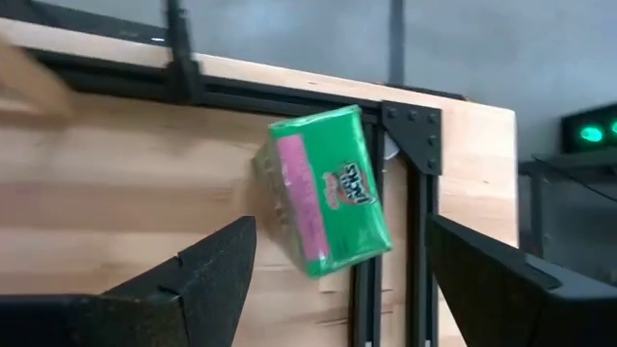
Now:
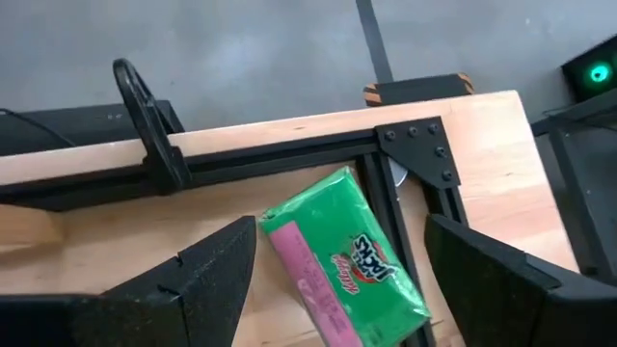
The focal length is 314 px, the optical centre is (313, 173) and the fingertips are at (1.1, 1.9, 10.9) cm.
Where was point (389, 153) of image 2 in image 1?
[388, 128]
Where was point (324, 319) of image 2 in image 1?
[303, 221]
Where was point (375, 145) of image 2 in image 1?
[377, 117]
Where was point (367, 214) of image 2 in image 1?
[361, 150]
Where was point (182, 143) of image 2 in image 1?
[202, 62]
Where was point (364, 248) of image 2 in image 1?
[353, 174]
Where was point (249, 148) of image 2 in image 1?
[263, 85]
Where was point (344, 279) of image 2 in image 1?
[329, 194]
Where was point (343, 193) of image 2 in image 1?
[347, 125]
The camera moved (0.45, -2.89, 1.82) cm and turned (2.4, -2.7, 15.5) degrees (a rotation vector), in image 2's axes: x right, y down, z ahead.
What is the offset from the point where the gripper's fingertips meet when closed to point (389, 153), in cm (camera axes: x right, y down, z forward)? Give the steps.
Same point in image 1: (388, 128)
Lens distortion: small
Without the rotation = (388, 128) rotated by (-2.4, 2.7, -15.5) degrees = (390, 120)
Parallax in y = 120 - 153 = -33 px
Pixels from centre = 120 - 173 = -53 px
Depth = (focal length * move down - pixels from centre * move ahead) / parallax = (314 * (-2.89) - (-53) * 1.82) / (-33) = (-907.46 - (-96.46)) / (-33) = -811 / (-33) = 24.6 cm
Right of the camera = (x - centre x) * depth / focal length = (389 - 313) * 24.6 / 314 = 6.0 cm
Down from the camera = (y - centre y) * depth / focal length = (153 - 173) * 24.6 / 314 = -1.6 cm
From the fingertips = (right, down, depth) - fingertips = (6.0, -1.6, 24.6) - (1.1, 1.9, 10.9) = (4.9, -3.5, 13.7) cm
Between the fingers? no
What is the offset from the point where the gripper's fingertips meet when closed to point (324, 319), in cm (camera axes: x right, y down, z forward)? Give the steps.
Same point in image 1: (303, 221)
Lens distortion: small
Without the rotation = (303, 221) rotated by (-2.4, 2.7, -15.5) degrees = (333, 233)
Parallax in y = 233 - 319 = -86 px
Pixels from centre = 233 - 173 = 60 px
Depth = (focal length * move down - pixels from centre * move ahead) / parallax = (314 * (-2.89) - 60 * 1.82) / (-86) = (-907.46 - 109.2) / (-86) = -1016.66 / (-86) = 11.8 cm
Right of the camera = (x - centre x) * depth / focal length = (324 - 313) * 11.8 / 314 = 0.4 cm
Down from the camera = (y - centre y) * depth / focal length = (319 - 173) * 11.8 / 314 = 5.5 cm
From the fingertips = (right, down, depth) - fingertips = (0.4, 5.5, 11.8) - (1.1, 1.9, 10.9) = (-0.7, 3.6, 0.9) cm
Between the fingers? no
